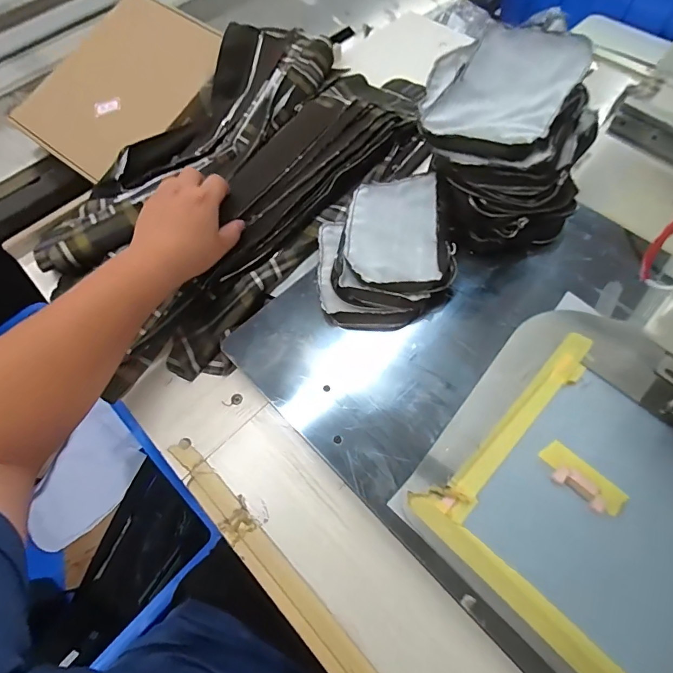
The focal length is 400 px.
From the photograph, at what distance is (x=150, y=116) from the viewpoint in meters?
0.700

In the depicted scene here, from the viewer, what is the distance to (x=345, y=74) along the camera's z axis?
629 mm

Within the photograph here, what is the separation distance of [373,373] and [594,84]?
1.961ft

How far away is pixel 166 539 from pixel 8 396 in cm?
46.3

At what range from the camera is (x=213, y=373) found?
1.492 feet

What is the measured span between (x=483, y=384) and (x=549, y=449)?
0.273ft

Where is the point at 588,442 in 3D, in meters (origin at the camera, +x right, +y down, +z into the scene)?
(0.243, 0.102, 0.390)

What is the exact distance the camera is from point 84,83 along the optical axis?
2.094ft

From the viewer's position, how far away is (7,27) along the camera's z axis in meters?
0.713

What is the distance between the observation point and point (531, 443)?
0.387 meters

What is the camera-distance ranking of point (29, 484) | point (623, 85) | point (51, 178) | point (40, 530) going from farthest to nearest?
1. point (51, 178)
2. point (40, 530)
3. point (623, 85)
4. point (29, 484)

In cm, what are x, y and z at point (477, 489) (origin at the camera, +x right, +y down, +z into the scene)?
(12.9, 14.0, 37.0)

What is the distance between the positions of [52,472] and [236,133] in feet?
2.191

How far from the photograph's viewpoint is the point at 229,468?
409mm

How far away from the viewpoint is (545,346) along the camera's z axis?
1.410ft

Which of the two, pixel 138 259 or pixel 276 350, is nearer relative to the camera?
pixel 138 259

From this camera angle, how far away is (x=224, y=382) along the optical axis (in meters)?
0.453

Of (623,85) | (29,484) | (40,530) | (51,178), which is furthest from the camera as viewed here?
(51,178)

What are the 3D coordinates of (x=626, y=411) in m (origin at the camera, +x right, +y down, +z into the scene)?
(0.282, 0.073, 0.395)

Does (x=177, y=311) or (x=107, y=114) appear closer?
(x=177, y=311)

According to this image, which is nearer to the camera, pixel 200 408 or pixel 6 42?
pixel 200 408

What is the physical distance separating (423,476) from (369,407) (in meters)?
0.085

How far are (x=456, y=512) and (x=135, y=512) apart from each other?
0.577 m
